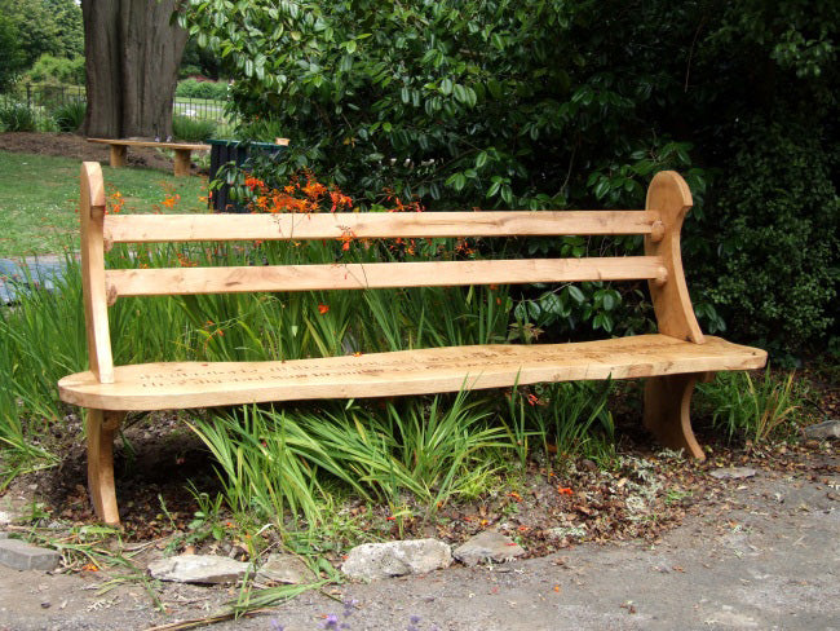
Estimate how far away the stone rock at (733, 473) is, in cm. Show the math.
Endpoints: (709, 473), (757, 472)
Physical size ≈ 19.2 cm
Size in the image = √((757 - 709)² + (473 - 472)²) = 48 px
Focal length ≈ 920 px
Depth = focal length × physical size / size in the image = 920 × 19.2 / 48 = 368.0 cm
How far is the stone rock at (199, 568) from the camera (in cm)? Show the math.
Endpoints: (147, 569), (251, 569)
Physical size ≈ 30.3 cm
Size in the image = 251 - 147 = 104 px
Depth = focal length × physical size / size in the image = 920 × 30.3 / 104 = 268.0 cm
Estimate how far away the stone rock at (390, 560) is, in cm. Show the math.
Endpoints: (341, 566), (451, 550)
Physical size ≈ 34.2 cm
Size in the image = √((451 - 341)² + (566 - 550)²) = 111 px
Depth = focal length × physical size / size in the image = 920 × 34.2 / 111 = 283.5 cm
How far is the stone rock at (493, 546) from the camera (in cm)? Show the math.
Endpoints: (453, 557), (523, 547)
Physical size ≈ 22.7 cm
Size in the image = √((523 - 453)² + (557 - 547)²) = 71 px
Depth = focal length × physical size / size in the image = 920 × 22.7 / 71 = 294.1 cm
